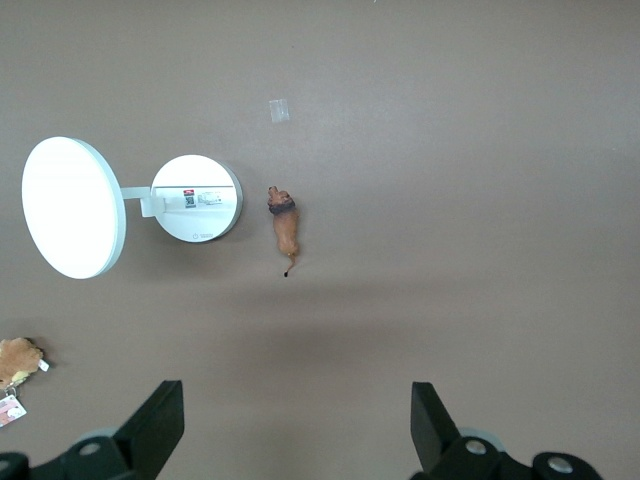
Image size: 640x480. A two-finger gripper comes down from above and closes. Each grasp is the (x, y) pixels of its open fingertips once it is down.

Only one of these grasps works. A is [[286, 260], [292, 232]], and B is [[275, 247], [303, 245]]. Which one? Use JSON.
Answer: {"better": "B", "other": "finger_hits_object"}

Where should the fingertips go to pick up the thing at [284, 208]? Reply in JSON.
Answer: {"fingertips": [[267, 218], [304, 213]]}

